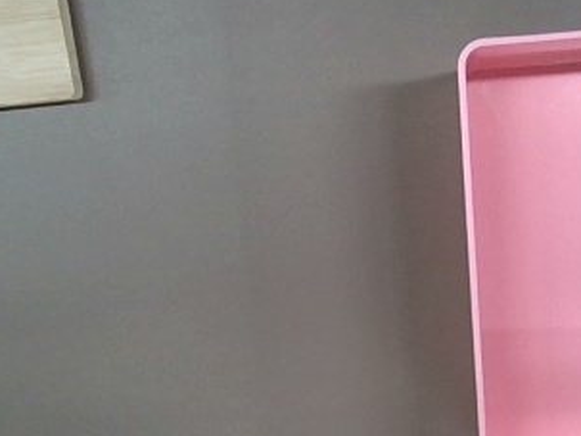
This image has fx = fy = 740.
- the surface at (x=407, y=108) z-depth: 537 millimetres
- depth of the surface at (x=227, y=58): 552 millimetres
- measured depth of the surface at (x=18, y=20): 556 millimetres
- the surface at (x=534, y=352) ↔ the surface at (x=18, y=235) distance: 400 millimetres
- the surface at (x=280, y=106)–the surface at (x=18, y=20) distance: 185 millimetres
